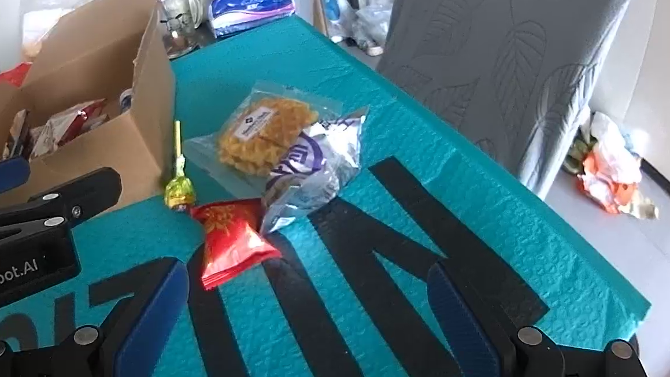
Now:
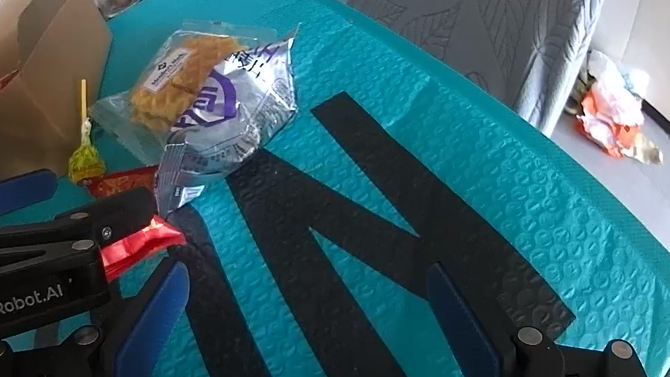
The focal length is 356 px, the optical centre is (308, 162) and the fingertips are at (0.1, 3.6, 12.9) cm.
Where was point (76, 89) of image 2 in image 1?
[166, 128]
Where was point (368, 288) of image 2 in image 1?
[414, 290]
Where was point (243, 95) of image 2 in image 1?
[326, 154]
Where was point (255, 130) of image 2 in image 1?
[336, 181]
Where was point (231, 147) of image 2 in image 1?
[321, 191]
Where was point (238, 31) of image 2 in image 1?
[309, 98]
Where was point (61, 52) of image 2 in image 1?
[151, 92]
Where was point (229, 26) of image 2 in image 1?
[300, 93]
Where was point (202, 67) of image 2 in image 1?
[284, 125]
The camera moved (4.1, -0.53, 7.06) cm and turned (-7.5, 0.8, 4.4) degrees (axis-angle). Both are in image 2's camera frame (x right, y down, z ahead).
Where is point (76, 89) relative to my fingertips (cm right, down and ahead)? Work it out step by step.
In image 1: (166, 128)
Lens distortion: too large to triangulate
Depth by eye: about 24.5 cm
Right of the camera: about -19.2 cm
Down from the camera: about -6.1 cm
From the fingertips = (right, down, depth) - fingertips = (-19.2, -6.1, 24.5) - (0.1, 3.6, 12.9) = (-19.3, -9.7, 11.6) cm
Between the fingers? no
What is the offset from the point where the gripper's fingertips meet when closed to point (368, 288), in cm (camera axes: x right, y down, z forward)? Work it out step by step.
In image 1: (414, 290)
Lens distortion: too large to triangulate
Depth by eye: about 13.3 cm
Right of the camera: about 2.4 cm
Down from the camera: about 4.9 cm
From the fingertips = (right, down, depth) - fingertips = (2.4, 4.9, 13.3) - (0.1, 3.6, 12.9) = (2.3, 1.3, 0.4) cm
Between the fingers? maybe
